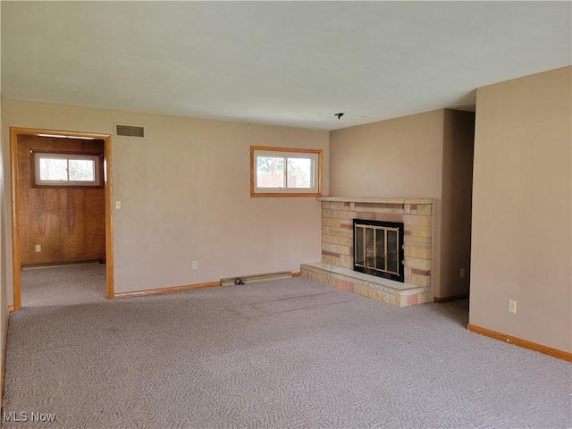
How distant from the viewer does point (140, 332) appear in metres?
3.74

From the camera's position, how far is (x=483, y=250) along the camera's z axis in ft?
12.1

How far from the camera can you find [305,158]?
6.33 meters

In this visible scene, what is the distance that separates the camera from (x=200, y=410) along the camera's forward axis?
94.5 inches

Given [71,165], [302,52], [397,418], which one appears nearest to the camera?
[397,418]

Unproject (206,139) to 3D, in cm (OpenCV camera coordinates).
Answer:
(-107, -100, 541)

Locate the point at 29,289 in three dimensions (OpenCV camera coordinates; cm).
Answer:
(-342, 99, 540)

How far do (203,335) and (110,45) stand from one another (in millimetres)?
2459

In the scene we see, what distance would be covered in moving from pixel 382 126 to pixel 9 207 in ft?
14.9

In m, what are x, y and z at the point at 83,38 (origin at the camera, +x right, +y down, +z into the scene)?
(-1.26, -1.09, 2.52)

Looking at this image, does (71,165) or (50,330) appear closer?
(50,330)

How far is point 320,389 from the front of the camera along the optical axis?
2.67 m

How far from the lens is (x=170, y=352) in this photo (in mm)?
3271

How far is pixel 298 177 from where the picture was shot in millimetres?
6309

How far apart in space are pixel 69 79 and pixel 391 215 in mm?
3803

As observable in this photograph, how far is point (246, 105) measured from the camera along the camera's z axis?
4.45m

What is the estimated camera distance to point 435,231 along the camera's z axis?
4758 millimetres

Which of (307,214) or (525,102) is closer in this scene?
(525,102)

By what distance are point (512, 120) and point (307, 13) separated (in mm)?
2221

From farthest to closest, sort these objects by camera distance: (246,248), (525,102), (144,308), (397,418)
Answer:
(246,248) → (144,308) → (525,102) → (397,418)

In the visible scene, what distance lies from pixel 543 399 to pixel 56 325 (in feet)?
13.3

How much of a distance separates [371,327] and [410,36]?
260cm

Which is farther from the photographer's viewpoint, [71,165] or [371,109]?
[71,165]
